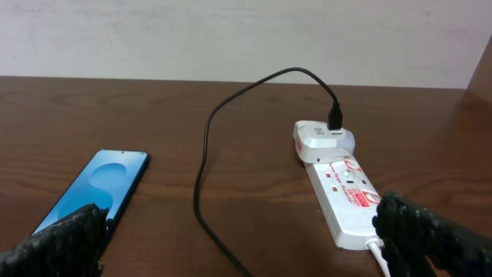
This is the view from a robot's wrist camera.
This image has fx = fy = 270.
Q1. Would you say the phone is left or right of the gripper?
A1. Left.

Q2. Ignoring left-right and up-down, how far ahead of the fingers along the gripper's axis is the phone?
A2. 181 millimetres.

